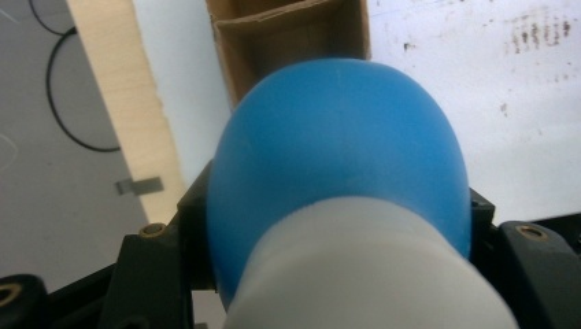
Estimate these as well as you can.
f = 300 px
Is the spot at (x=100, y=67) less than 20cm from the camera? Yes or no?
no
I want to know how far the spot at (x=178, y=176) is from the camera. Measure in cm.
Approximately 41.5cm.
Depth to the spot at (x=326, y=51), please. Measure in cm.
I'd say 34.6cm.
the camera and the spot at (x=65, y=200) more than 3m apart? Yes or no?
no
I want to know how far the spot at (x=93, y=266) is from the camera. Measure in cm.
Estimated at 125.1cm.
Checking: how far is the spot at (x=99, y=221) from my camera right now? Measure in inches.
Estimated at 46.9in.
